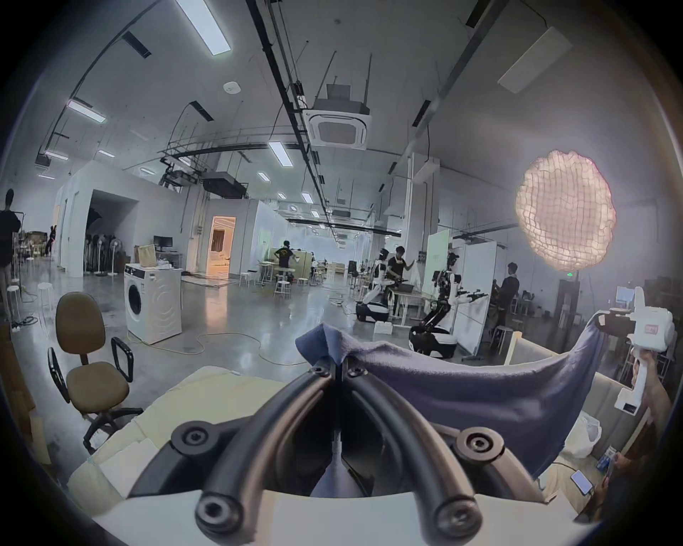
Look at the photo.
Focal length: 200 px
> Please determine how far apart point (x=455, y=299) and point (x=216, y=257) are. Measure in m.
Roughly 7.244 meters.
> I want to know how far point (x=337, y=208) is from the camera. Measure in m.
Roughly 8.082 meters from the viewpoint.
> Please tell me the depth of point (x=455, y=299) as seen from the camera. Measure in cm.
246.8 centimeters.
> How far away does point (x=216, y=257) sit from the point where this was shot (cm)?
It's 634.1 centimeters away.
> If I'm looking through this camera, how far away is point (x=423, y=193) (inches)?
226.5 inches, roughly.
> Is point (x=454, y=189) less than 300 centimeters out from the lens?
no
